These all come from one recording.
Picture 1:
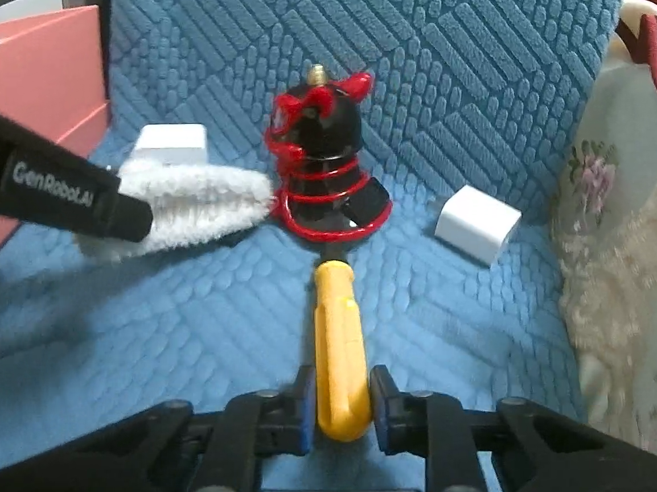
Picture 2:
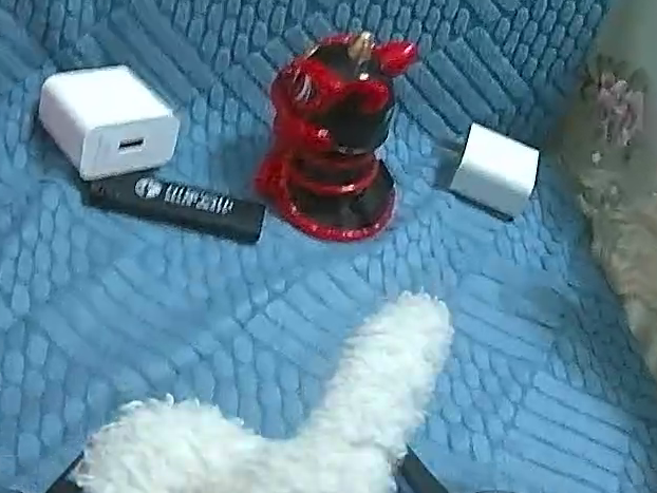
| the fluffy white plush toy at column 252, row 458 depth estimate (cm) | 13.3 |
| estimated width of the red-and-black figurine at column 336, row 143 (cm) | 5.3 |
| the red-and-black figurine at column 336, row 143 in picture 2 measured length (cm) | 9.9 |
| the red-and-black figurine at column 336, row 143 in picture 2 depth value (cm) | 35.4 |
